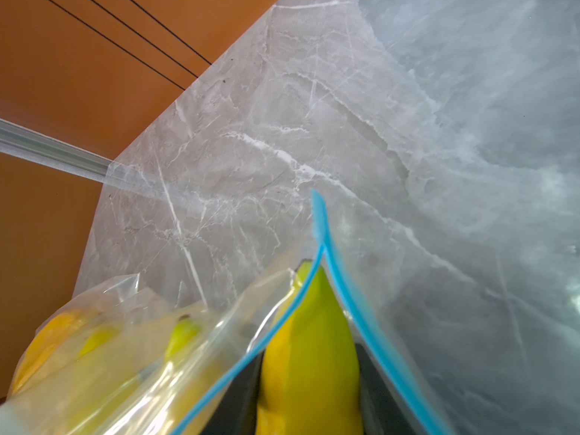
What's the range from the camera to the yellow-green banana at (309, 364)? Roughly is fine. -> I'd estimate 0.07 metres.
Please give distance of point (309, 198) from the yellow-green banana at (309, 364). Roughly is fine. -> Somewhere around 0.11 metres.
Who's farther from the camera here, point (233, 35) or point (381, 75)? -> Point (233, 35) sits farther back.
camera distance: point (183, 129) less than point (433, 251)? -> no
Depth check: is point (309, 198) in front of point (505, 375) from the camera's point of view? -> no
